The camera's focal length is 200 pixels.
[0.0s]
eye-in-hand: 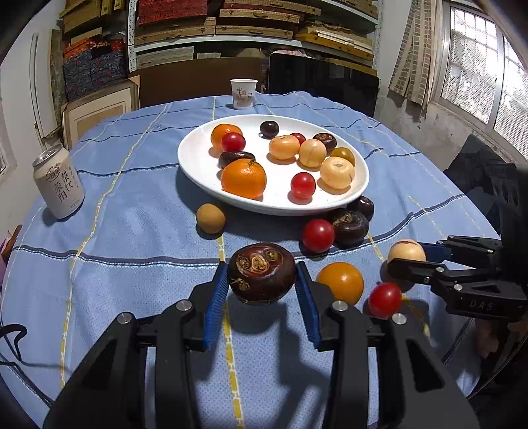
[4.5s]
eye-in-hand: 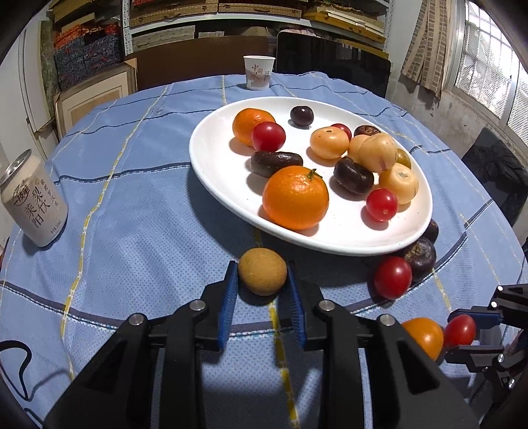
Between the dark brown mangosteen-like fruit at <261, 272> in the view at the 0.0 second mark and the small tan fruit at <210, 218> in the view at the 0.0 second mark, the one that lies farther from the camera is the small tan fruit.
